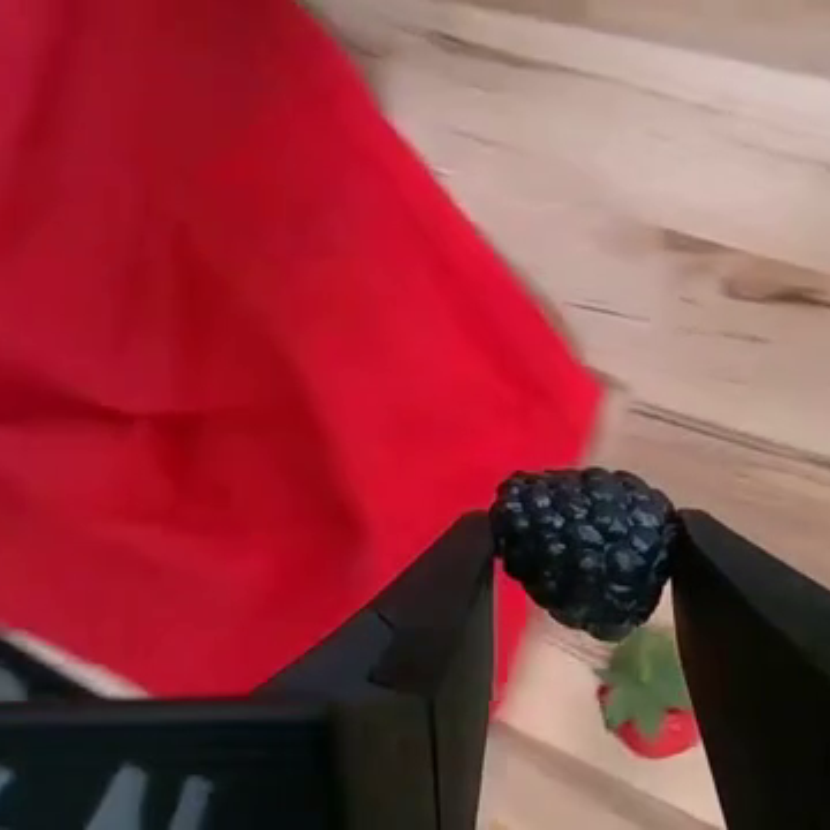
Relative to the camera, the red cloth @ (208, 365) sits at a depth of 26 cm.
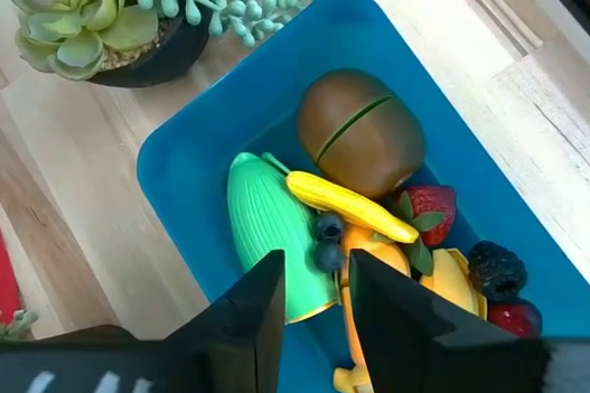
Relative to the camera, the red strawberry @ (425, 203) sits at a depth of 17 cm.
